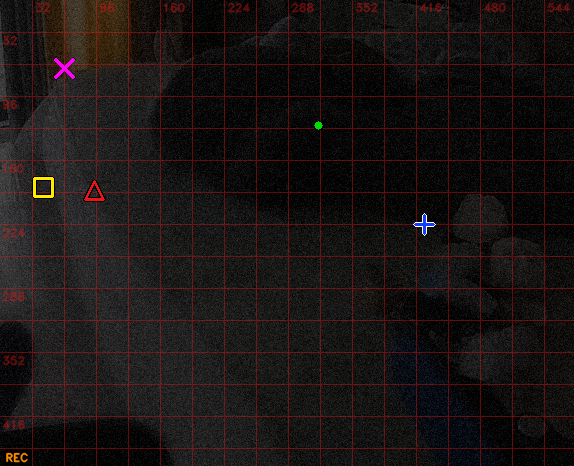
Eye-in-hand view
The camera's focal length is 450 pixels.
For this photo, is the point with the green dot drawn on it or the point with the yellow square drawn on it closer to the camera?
The point with the green dot drawn on it.
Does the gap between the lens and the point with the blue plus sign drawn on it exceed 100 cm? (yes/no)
No.
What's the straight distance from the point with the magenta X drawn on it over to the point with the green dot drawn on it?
168.4 cm.
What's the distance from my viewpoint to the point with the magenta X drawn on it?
169.6 cm.
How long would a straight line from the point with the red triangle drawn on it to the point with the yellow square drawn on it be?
105.1 cm.
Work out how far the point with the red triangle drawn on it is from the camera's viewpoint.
57.9 cm.
